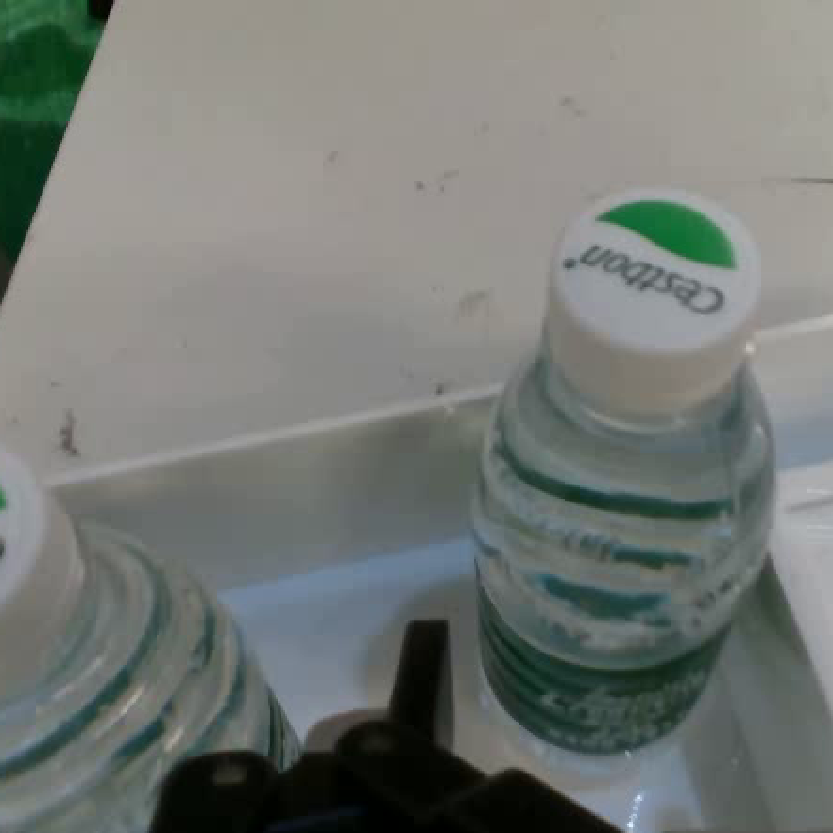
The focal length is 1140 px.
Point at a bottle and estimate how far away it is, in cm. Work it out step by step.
Location: (626, 495)
Edge pixels: (480, 472), (773, 472)
Apparent size = 773 - 480 = 293 px
True size ≈ 5.6 cm
Depth = focal length × true size / apparent size = 1140 × 5.6 / 293 = 21.8 cm
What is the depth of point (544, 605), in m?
0.22
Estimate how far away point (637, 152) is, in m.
0.44
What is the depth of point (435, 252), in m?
0.42
